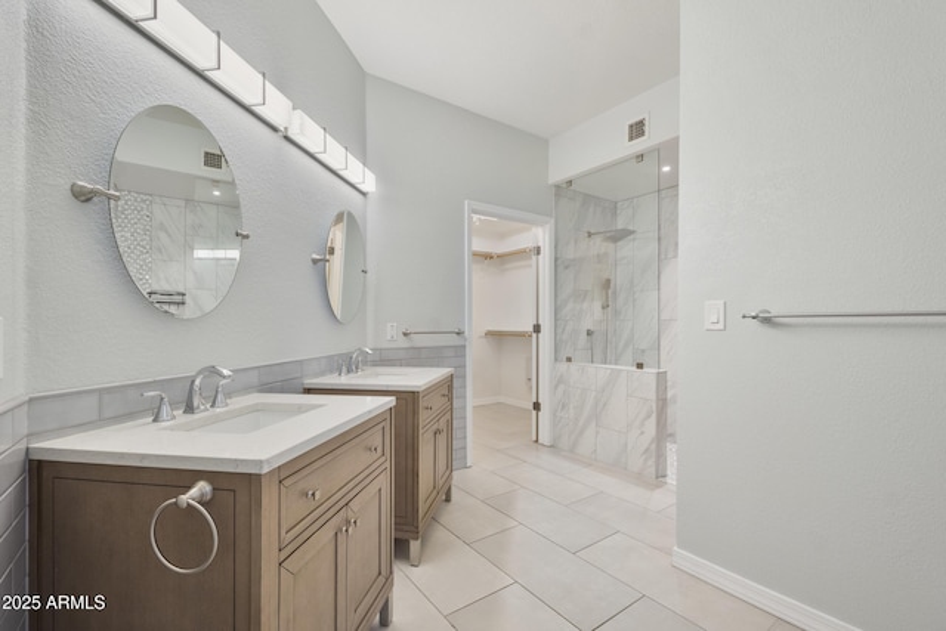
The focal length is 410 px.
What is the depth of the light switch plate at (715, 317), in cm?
176.4
